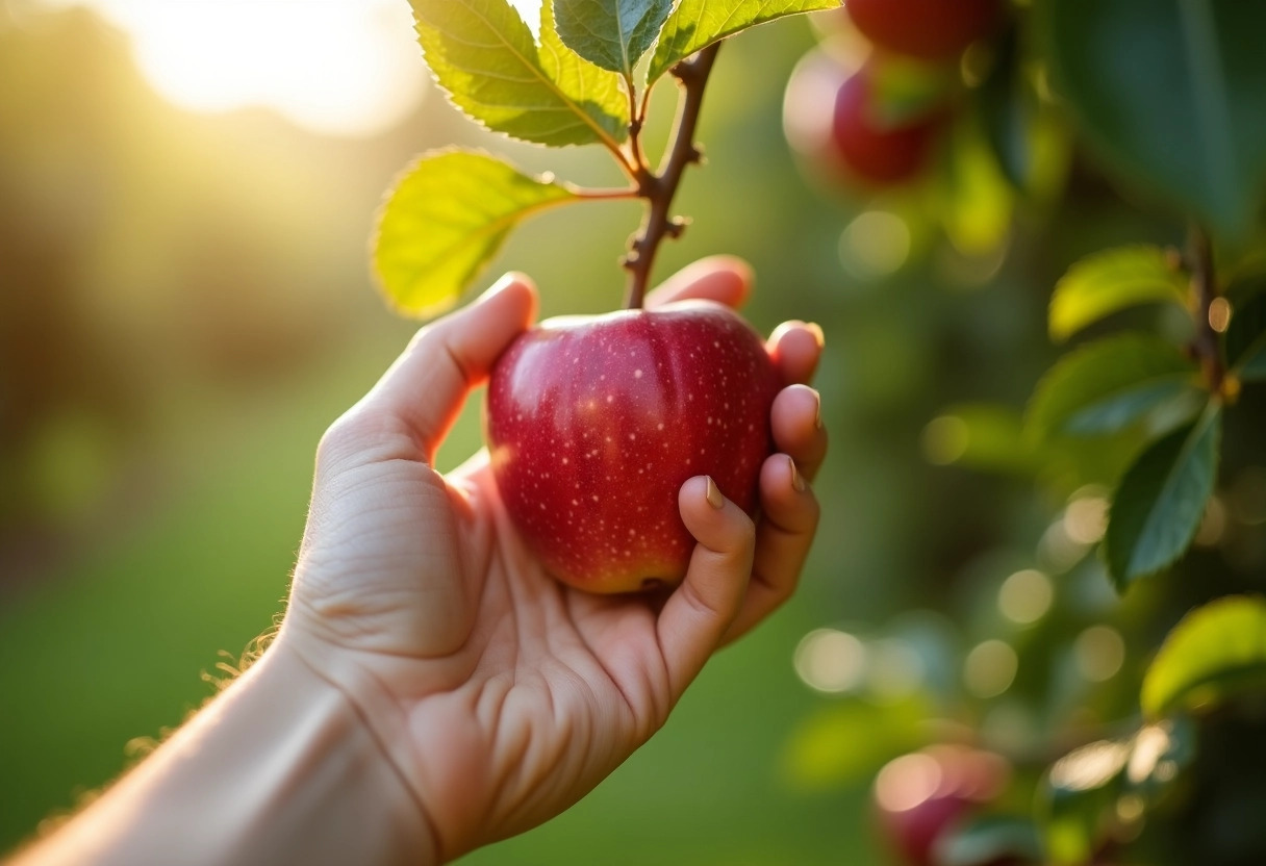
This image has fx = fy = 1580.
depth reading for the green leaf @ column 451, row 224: 41 centimeters.
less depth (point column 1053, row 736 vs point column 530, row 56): Point column 530, row 56.
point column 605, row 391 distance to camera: 38 centimeters.
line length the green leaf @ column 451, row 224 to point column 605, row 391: 7 centimeters.
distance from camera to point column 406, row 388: 44 centimeters.
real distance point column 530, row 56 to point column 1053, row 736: 31 centimeters.
